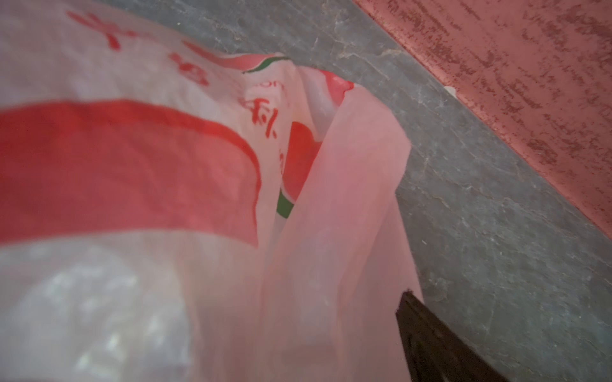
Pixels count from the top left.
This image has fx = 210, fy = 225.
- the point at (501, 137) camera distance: 324 millimeters
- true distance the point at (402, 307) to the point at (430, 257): 181 millimeters
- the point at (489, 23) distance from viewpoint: 266 millimeters
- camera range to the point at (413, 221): 246 millimeters
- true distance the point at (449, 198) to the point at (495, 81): 180 millimeters
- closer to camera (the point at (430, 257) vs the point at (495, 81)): the point at (430, 257)
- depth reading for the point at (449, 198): 268 millimeters
